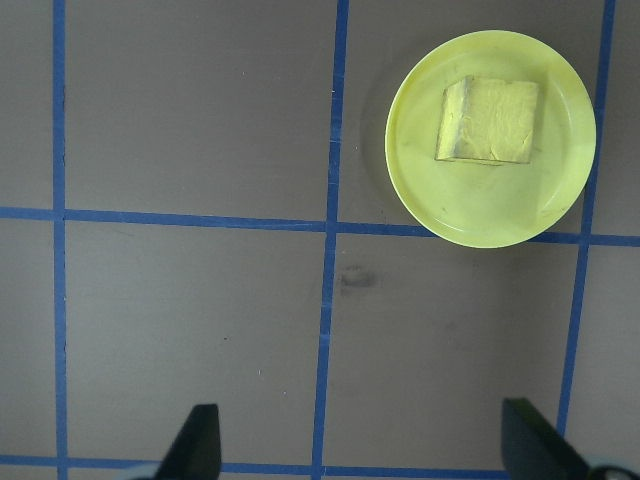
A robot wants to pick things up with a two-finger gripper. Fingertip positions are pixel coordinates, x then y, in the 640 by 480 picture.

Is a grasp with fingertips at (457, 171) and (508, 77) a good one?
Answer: Yes

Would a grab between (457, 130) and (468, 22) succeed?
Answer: No

